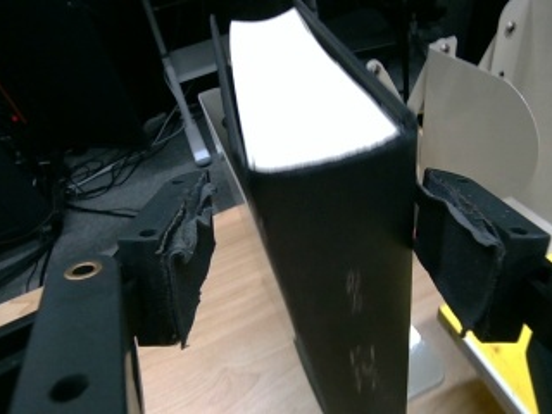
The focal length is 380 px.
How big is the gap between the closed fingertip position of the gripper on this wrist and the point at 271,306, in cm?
20.7

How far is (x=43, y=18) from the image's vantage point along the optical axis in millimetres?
1325

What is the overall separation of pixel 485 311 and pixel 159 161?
1.793 m

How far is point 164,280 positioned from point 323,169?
0.040m

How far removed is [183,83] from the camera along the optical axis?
1923 millimetres

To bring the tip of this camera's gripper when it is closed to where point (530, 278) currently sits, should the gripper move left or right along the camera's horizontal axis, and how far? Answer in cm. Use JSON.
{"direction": "right", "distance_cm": 3.5}

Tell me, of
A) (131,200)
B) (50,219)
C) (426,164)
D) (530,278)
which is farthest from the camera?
(131,200)

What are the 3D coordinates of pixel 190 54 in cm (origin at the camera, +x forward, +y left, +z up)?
(176.5, 39.7, 71.6)

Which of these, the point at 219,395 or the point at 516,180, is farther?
the point at 219,395

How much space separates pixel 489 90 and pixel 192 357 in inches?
10.64

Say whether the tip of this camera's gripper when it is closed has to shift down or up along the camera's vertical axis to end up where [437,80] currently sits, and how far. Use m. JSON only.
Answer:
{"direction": "up", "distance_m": 0.091}

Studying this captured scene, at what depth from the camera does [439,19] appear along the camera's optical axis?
70.60 inches

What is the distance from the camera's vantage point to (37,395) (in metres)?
0.048

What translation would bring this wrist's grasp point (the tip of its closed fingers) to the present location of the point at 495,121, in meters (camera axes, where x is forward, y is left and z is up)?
(0.108, -0.118, 0.054)

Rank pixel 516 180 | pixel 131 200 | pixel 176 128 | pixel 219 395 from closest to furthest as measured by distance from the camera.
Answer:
pixel 516 180 < pixel 219 395 < pixel 131 200 < pixel 176 128

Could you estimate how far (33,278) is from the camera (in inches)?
52.27

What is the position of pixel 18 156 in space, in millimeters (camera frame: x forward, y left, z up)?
(1433, 964, 191)

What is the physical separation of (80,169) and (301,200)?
75.44 inches

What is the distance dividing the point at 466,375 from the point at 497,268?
206 mm

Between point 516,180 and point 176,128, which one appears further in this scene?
point 176,128

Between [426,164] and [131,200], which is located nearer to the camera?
[426,164]

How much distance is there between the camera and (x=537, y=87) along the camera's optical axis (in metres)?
0.271

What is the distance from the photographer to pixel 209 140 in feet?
5.885

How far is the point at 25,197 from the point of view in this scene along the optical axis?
52.20 inches

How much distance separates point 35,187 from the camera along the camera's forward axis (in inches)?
53.70

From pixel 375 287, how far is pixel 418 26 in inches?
82.22

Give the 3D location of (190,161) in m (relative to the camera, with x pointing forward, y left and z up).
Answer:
(1.711, 0.383, 0.207)
